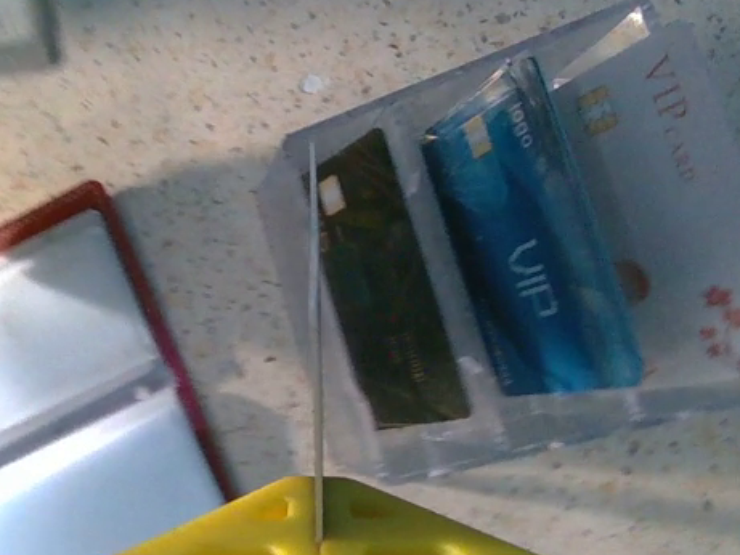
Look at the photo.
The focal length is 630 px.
As the image shows it, is the white card @ <686, 207> left or right of the black card @ <389, 287>? -> right
depth check: moving the white card @ <686, 207> to the card holder @ <36, 400>, does it go closer to the camera or farther from it? -> farther
To end up at the card holder @ <36, 400>, should the blue card @ <533, 263> be nudged left or right? -> left
Fingers open to 0.08 meters. Is the blue card @ <533, 263> too wide for them? -> no
Down or up: in the picture, where is the black card @ <389, 287> compared with the card holder @ <36, 400>? -> up
Up or down: where is the blue card @ <533, 263> in the image relative to the card holder @ <36, 400>? -> up
